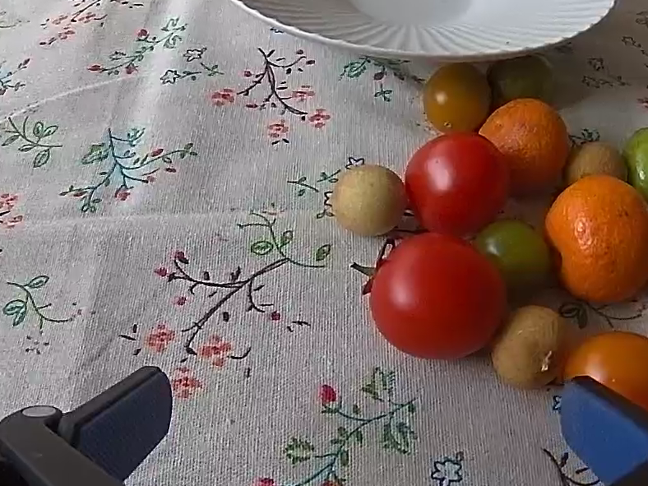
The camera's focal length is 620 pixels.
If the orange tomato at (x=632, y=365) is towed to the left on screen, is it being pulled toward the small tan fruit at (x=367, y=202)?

Yes

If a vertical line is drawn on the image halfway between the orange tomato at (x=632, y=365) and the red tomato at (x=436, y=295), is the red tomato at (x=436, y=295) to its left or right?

Left

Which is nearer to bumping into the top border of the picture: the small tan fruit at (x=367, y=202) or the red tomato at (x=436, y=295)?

The small tan fruit

